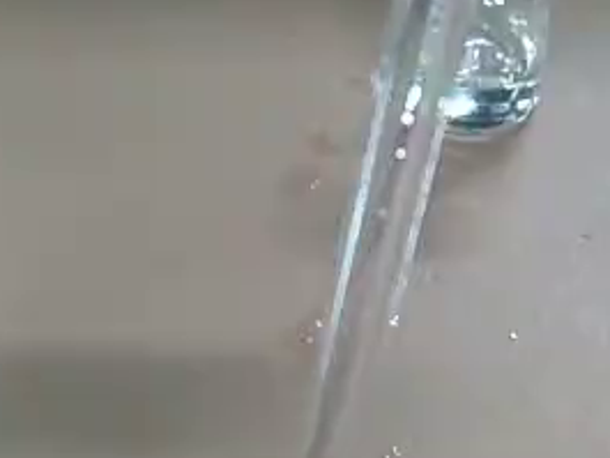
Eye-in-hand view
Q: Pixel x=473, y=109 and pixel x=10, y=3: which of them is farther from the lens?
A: pixel x=10, y=3
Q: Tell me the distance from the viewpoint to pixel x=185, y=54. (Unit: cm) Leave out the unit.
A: 45.0
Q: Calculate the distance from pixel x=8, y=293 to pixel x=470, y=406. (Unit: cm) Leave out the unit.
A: 18.7
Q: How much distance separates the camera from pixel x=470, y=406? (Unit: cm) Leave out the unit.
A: 30.2
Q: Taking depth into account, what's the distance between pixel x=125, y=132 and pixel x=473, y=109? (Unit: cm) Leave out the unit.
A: 15.5
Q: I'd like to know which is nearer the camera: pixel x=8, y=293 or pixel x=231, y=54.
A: pixel x=8, y=293
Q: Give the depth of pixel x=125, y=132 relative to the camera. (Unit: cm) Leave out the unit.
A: 41.8
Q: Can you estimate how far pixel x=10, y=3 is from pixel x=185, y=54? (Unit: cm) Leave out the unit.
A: 10.8
